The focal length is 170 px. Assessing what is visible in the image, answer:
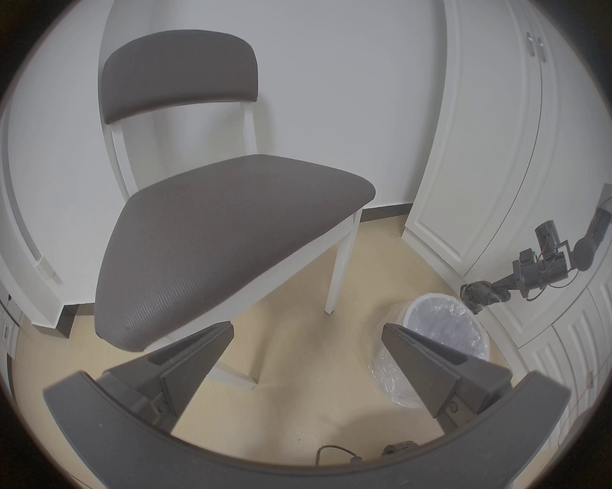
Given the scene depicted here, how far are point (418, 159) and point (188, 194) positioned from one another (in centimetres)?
114.7

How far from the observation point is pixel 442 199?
567 millimetres

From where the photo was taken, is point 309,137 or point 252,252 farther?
point 309,137

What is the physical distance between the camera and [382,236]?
0.878 metres

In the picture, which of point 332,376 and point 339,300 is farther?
point 339,300

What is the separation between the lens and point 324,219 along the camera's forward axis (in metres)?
0.169

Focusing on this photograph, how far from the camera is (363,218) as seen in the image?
0.964 metres

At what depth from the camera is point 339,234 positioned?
27.4cm

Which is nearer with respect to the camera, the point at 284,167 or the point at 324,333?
the point at 284,167

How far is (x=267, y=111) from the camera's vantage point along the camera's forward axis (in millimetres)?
471

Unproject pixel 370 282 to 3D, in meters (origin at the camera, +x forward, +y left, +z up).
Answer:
(0.640, -0.267, -0.150)

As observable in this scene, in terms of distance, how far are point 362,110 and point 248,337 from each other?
0.968 meters

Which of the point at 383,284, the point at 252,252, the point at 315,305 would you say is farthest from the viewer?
the point at 383,284

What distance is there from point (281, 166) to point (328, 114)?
1.484 ft

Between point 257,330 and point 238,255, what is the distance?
0.462m

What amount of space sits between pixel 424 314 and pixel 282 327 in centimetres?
40.6

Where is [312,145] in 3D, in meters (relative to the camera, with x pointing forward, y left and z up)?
(0.602, -0.028, 0.408)

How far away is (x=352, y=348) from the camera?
0.444 metres

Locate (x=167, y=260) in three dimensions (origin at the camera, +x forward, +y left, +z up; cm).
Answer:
(10.6, 10.9, -1.2)

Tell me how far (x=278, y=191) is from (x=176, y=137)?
1.789 ft

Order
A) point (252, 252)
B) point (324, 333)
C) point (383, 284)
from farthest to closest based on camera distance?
1. point (383, 284)
2. point (324, 333)
3. point (252, 252)

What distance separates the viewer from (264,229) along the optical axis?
14.1cm

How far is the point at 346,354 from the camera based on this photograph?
43.0cm
